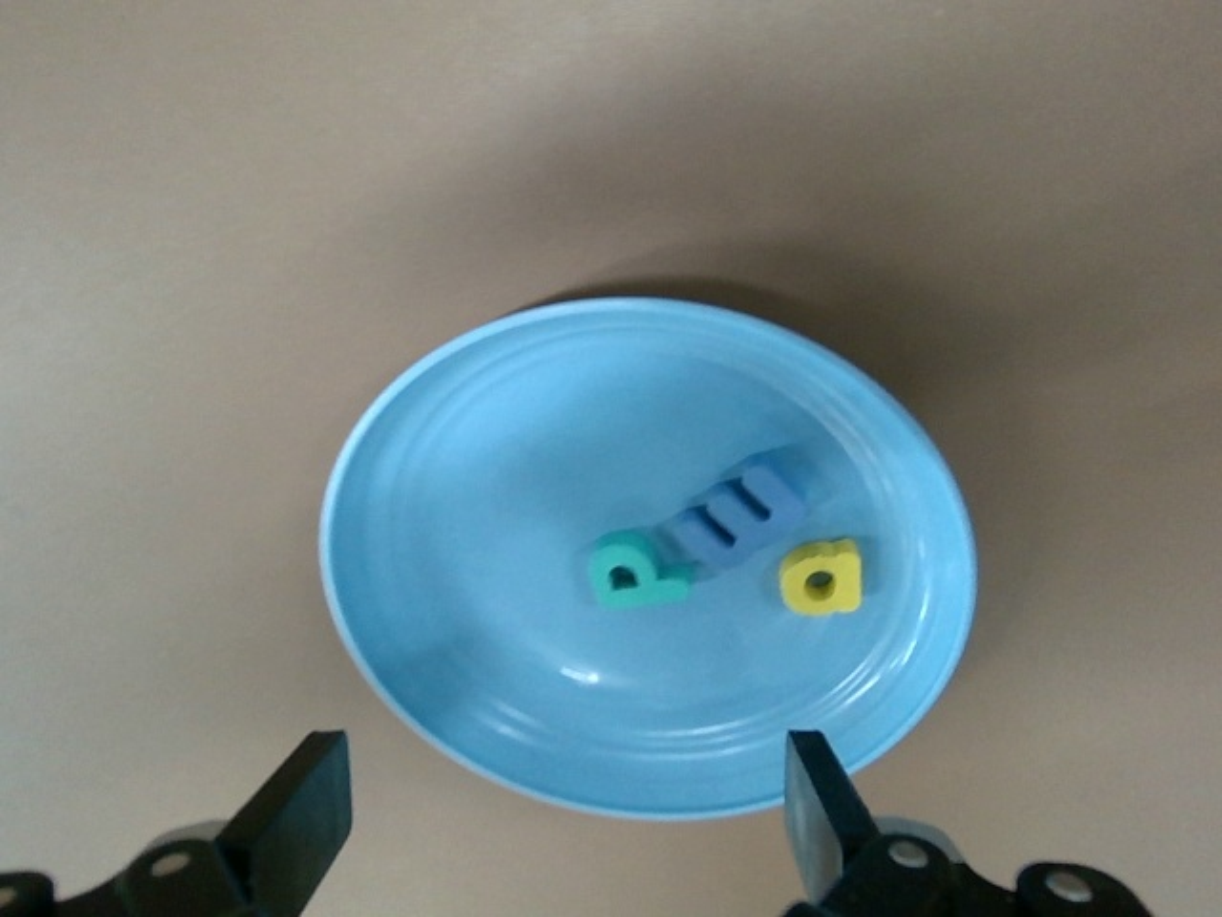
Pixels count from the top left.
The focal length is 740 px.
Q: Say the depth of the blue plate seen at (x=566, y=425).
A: It's 0.218 m away.
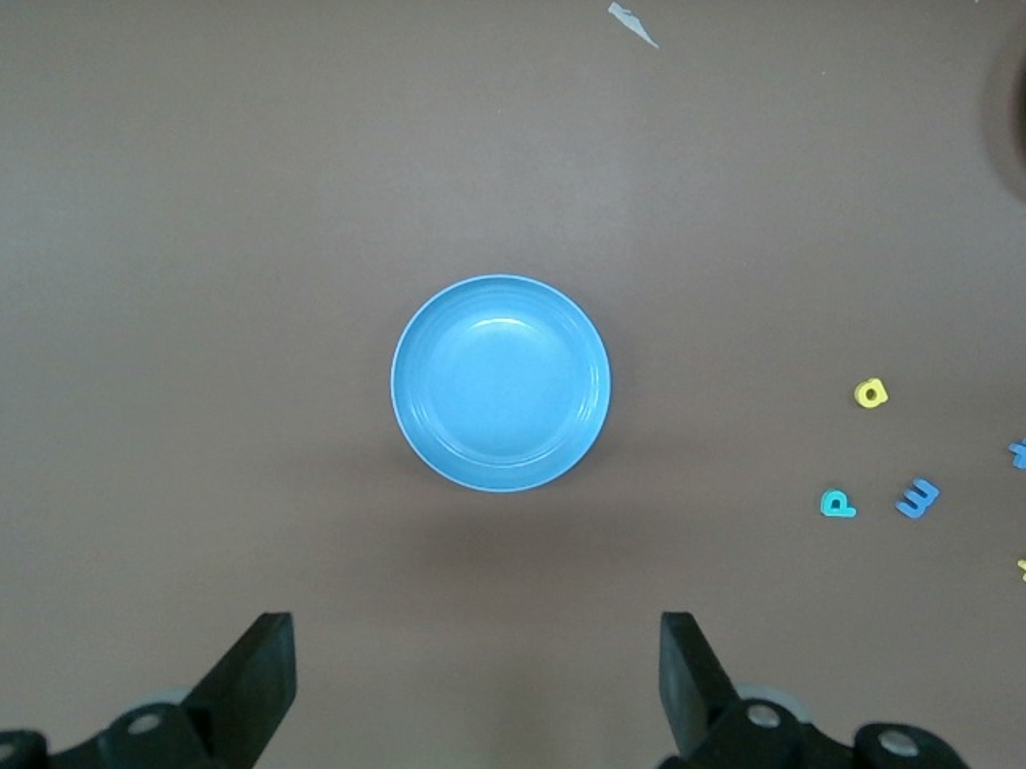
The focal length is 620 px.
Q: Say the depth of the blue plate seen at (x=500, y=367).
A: It's 0.574 m away.
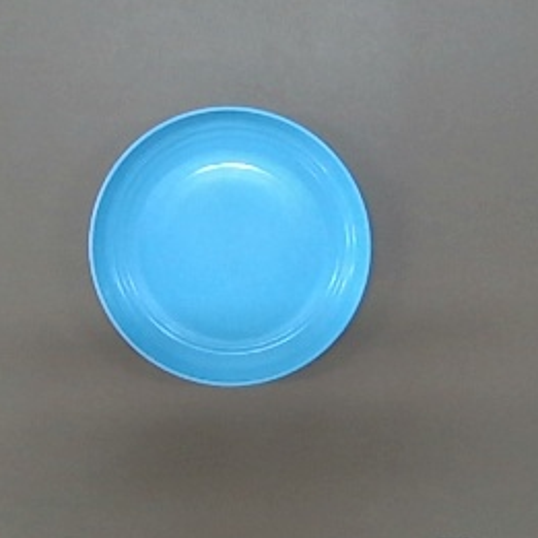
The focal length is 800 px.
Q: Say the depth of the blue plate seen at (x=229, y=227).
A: It's 0.575 m away.
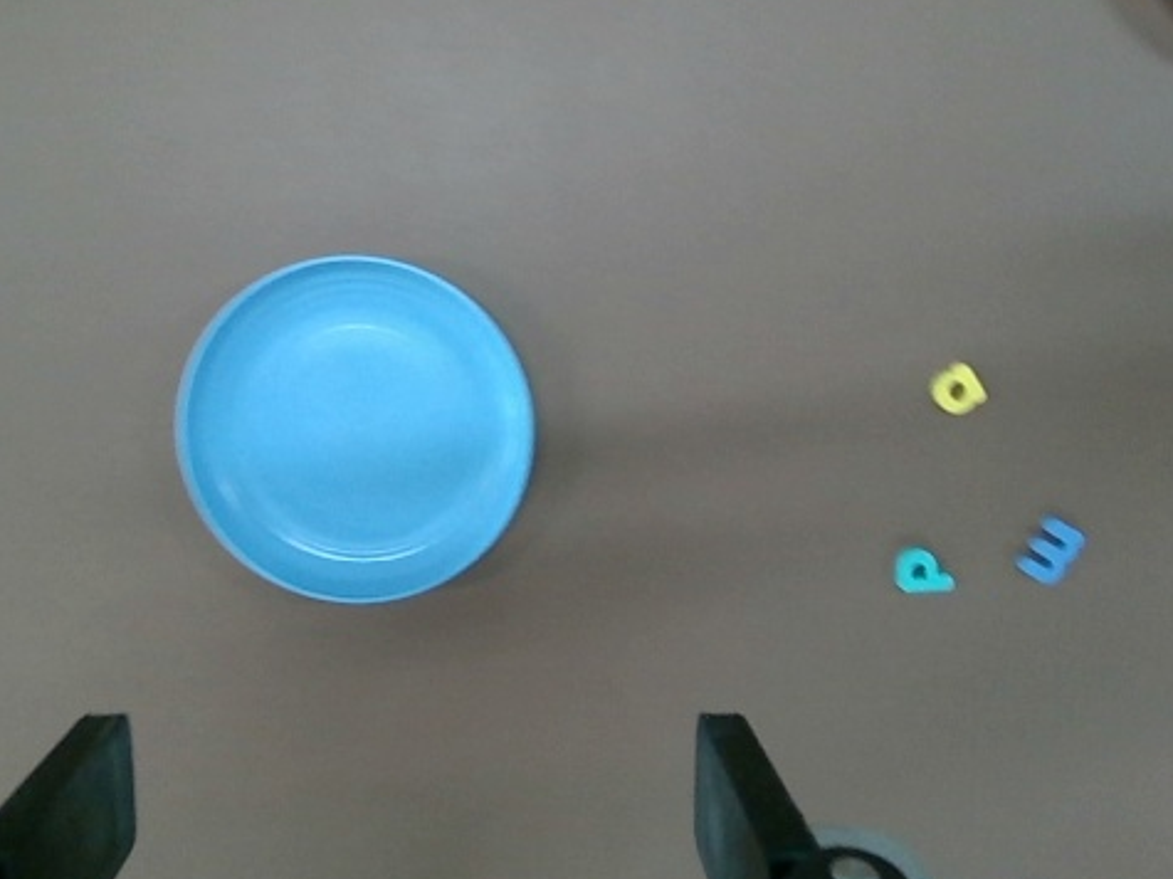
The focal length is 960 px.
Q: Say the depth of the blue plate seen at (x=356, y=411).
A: It's 0.549 m away.
